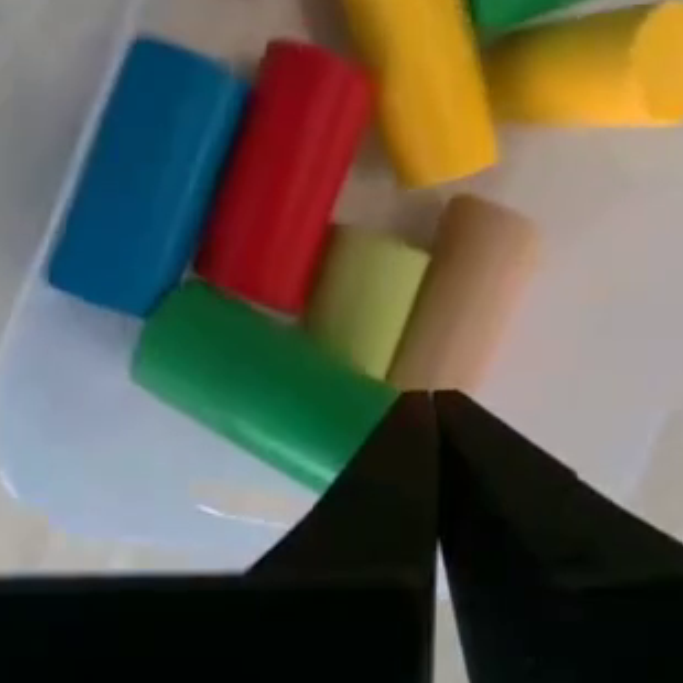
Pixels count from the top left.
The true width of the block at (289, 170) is 2.7 cm.
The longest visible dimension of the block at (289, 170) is 6.1 cm.
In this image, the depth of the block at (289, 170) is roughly 16.9 cm.
